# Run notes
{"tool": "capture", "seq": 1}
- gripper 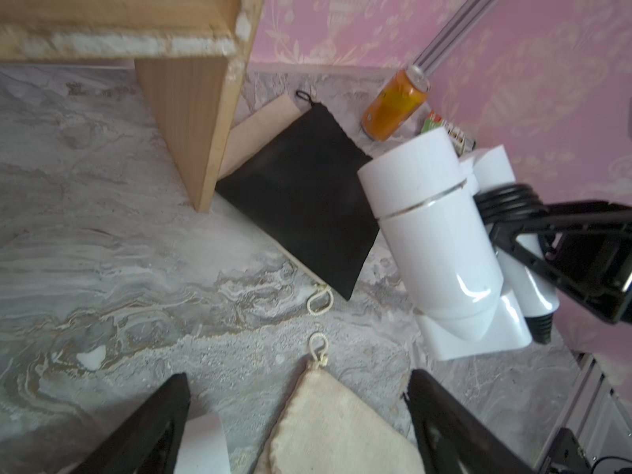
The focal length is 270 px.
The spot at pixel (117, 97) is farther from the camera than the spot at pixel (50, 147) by 0.050 meters.
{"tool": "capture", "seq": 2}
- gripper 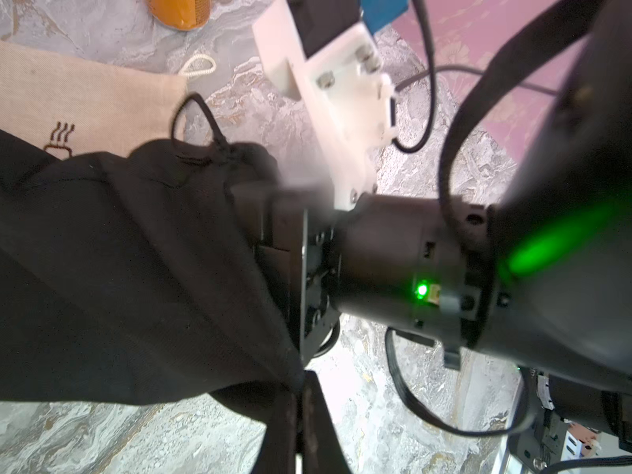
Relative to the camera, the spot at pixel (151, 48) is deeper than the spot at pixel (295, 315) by 0.154 meters.
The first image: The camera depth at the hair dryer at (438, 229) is 0.184 meters.
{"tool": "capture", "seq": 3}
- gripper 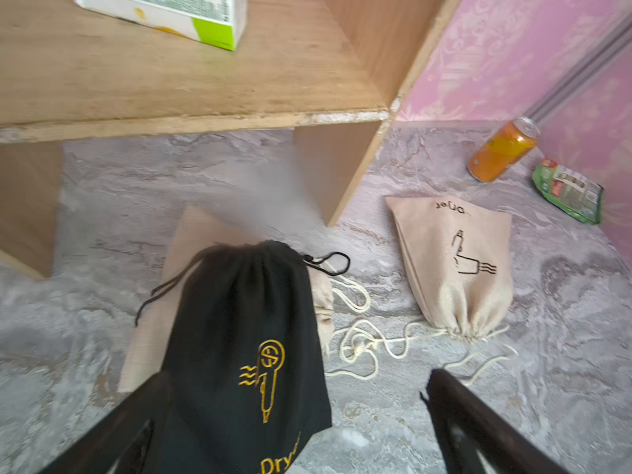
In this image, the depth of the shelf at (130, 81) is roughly 0.193 meters.
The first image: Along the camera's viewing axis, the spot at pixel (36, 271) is 0.227 meters out.
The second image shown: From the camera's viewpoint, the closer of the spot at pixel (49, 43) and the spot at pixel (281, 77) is the spot at pixel (281, 77).
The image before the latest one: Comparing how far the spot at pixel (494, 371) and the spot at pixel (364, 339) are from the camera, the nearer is the spot at pixel (364, 339).
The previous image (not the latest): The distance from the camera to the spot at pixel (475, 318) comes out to 0.098 meters.
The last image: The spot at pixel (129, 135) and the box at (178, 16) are 0.110 meters apart.
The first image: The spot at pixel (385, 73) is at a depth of 0.634 meters.
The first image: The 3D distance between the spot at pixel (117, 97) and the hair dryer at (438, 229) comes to 0.387 meters.
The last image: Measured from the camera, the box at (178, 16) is 0.214 meters away.
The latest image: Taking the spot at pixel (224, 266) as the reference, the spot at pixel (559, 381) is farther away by 0.202 meters.
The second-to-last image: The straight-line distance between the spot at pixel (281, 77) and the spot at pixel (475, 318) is 0.115 meters.
